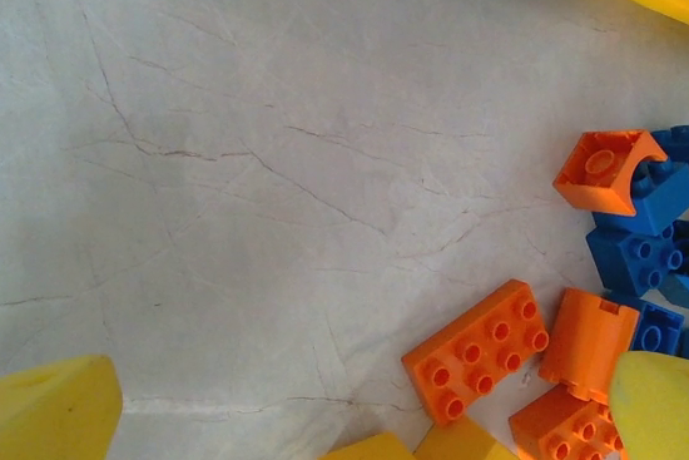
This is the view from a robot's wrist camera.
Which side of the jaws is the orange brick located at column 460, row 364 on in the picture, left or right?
Right

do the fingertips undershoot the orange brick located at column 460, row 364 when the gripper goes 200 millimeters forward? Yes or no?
No

